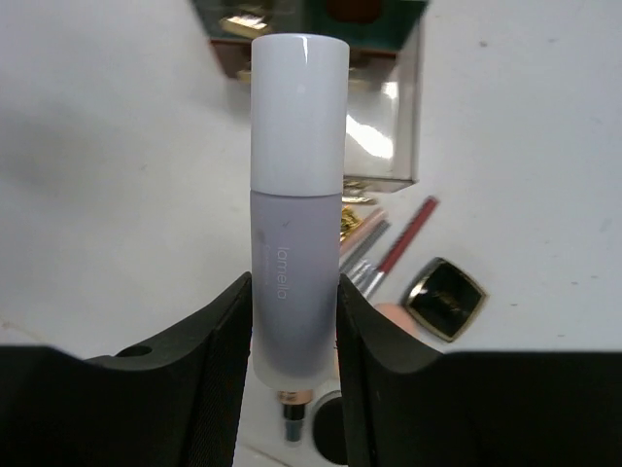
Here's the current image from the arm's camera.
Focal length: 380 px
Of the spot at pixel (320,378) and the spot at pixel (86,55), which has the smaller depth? the spot at pixel (320,378)
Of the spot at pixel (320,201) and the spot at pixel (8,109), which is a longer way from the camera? the spot at pixel (8,109)
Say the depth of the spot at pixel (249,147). 0.386 m
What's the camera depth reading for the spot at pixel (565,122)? 0.395 m
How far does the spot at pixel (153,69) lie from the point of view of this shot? 0.384 m
